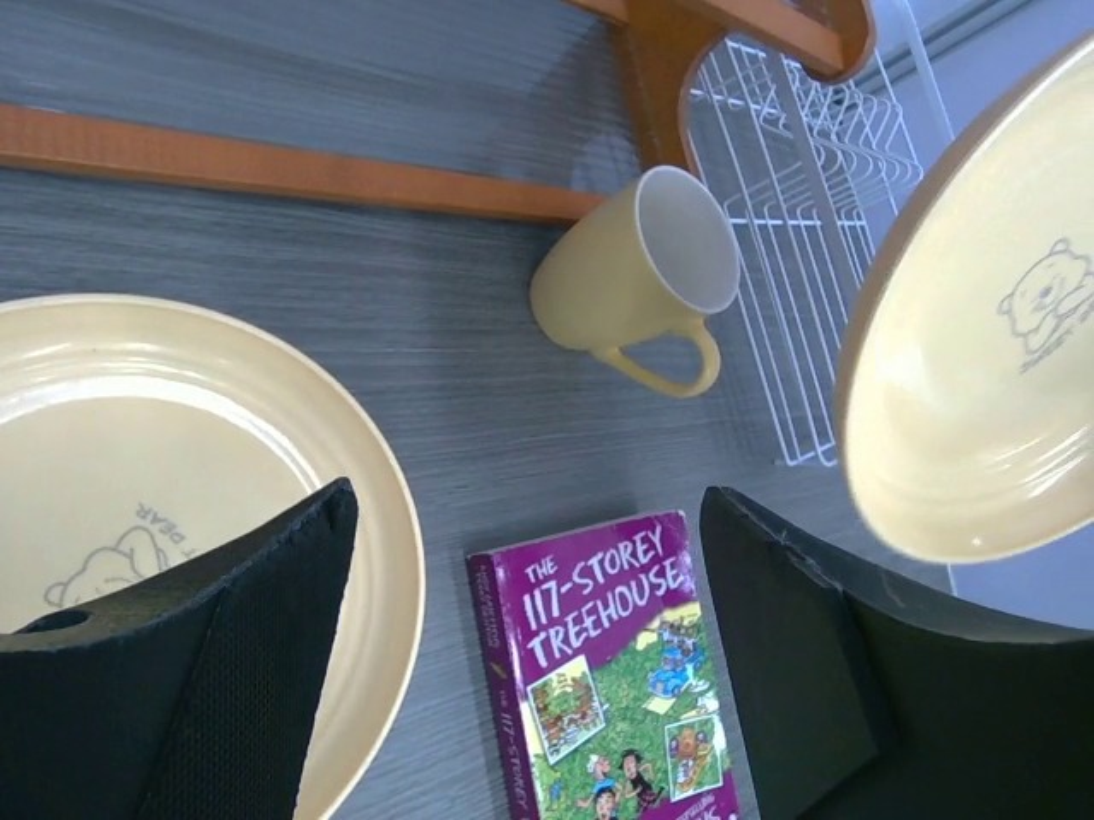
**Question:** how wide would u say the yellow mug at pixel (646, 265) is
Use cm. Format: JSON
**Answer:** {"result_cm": 9.3}

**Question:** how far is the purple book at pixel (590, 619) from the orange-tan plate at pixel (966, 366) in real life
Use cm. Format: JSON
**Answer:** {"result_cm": 20.8}

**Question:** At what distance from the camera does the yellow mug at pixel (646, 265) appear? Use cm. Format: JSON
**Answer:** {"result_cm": 31.9}

